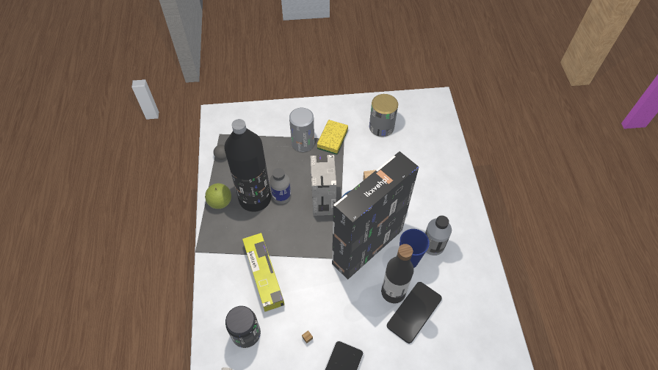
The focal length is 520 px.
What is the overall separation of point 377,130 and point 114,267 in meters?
1.410

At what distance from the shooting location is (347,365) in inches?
46.10

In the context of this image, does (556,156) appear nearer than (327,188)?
No

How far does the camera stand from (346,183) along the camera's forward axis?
1.439m

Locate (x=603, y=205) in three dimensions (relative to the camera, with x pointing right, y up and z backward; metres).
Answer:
(1.278, -0.094, -2.442)

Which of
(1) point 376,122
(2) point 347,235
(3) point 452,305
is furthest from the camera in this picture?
(1) point 376,122

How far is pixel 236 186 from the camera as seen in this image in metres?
1.308

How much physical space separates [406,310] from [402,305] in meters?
0.017

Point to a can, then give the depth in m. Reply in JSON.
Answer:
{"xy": [383, 114], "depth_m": 1.439}

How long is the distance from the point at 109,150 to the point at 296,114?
1556 millimetres

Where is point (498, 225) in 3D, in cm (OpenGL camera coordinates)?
(77.0, -18.2, -238.4)

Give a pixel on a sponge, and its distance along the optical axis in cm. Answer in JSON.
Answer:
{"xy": [332, 136], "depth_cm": 149.0}

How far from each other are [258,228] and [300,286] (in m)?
0.195

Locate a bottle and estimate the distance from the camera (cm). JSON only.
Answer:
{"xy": [398, 275], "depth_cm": 113.0}

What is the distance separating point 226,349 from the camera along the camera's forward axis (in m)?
1.197

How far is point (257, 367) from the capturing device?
1176 mm

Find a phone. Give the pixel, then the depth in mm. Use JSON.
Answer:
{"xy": [414, 312], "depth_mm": 1237}

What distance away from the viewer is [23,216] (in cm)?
239.7

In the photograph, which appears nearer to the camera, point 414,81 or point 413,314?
point 413,314

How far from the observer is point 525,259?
2292 millimetres

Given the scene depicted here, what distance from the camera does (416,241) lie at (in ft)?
4.200
